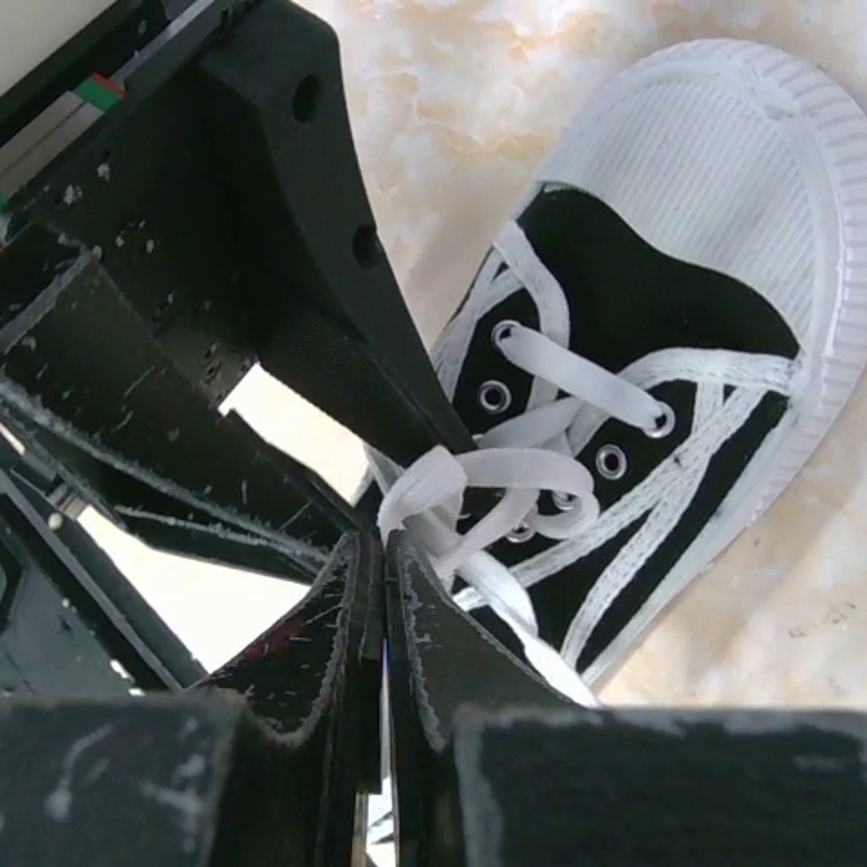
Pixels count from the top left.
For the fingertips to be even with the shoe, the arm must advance 0.055 m.
